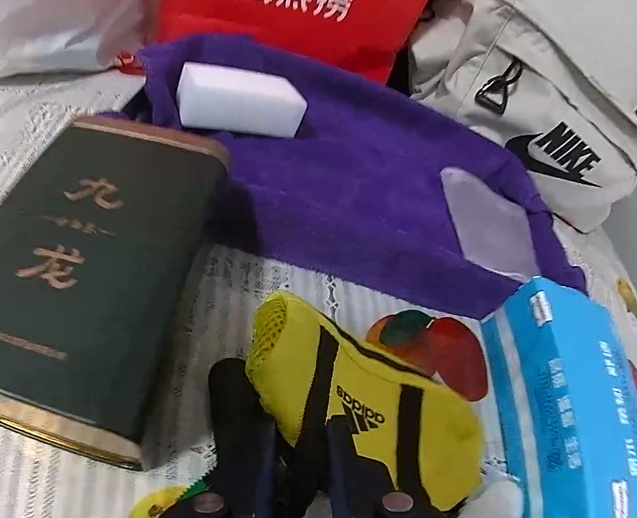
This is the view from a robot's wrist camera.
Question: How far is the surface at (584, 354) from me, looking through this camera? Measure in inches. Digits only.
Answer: 7

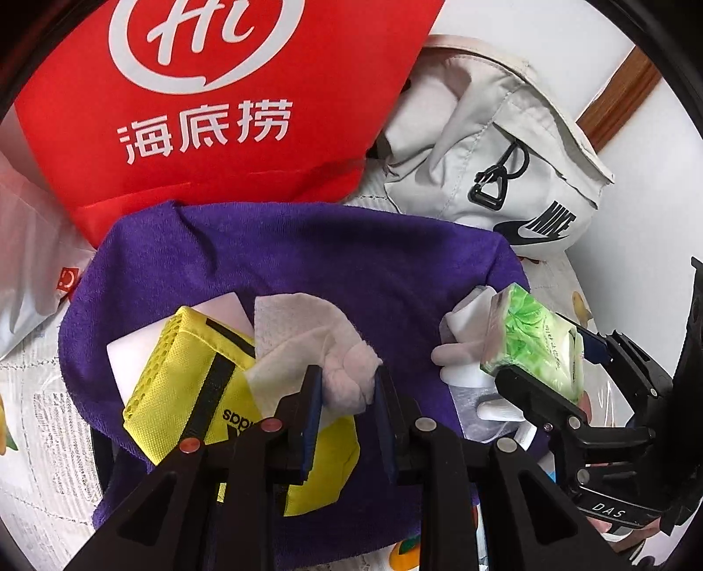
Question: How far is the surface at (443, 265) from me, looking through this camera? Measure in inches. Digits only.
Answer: 9

